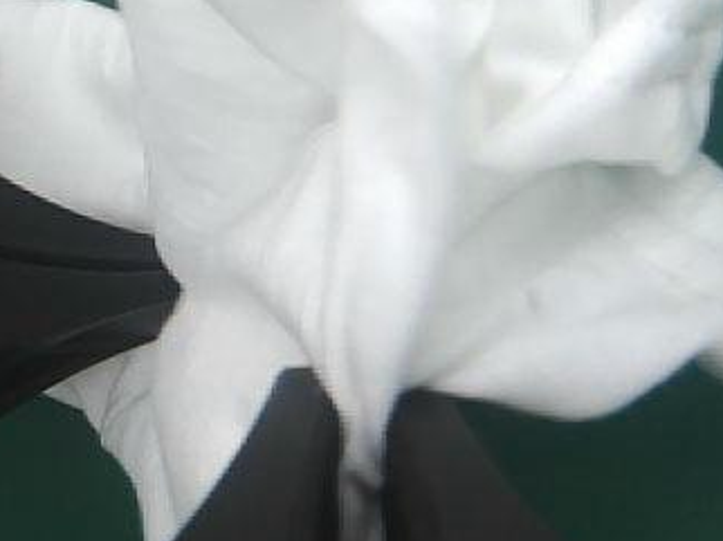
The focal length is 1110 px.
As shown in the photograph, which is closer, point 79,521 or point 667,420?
point 667,420

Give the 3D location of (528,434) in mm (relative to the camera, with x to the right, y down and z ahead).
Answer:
(37, 36, 253)

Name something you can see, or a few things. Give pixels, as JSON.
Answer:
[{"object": "shirt", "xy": [385, 5]}]

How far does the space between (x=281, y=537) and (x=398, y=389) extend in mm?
28

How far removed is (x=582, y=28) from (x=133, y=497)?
9.39 inches

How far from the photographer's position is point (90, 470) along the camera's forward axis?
0.344 m

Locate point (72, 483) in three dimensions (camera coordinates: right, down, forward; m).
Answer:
(-0.089, 0.065, 0.350)

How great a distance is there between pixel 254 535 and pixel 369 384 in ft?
0.092

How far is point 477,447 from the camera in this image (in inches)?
3.96

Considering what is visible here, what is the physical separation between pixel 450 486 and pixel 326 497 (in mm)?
11

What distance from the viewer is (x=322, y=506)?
94 mm

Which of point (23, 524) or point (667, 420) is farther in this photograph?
point (23, 524)

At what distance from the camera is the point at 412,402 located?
0.109m

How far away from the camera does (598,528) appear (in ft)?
0.803

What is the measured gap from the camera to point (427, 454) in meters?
0.099

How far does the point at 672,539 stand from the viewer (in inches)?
9.29

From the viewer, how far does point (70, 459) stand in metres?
0.350
